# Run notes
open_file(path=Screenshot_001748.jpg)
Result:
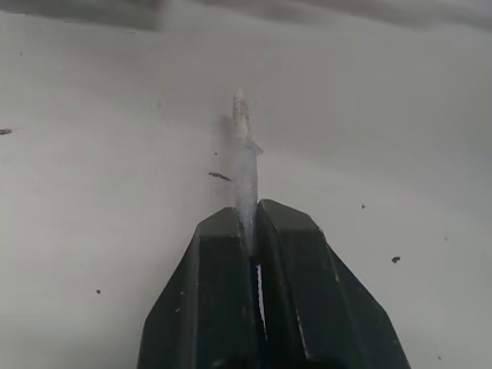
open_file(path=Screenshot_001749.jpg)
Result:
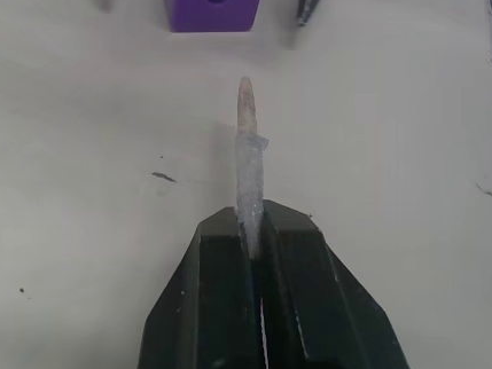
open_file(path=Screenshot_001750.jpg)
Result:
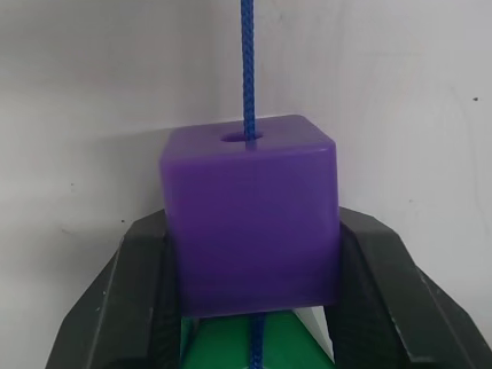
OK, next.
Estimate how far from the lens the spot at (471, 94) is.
9.6cm
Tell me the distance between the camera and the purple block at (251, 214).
7.4cm
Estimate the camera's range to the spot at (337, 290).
8.1cm
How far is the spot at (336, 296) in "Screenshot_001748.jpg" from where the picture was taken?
6.7cm
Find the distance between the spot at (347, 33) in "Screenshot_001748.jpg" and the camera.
15.4cm
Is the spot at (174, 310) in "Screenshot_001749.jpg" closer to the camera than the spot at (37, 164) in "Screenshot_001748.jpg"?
yes
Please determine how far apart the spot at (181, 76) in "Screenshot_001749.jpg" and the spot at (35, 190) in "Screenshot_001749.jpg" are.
5.5cm
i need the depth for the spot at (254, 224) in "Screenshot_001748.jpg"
9.8cm
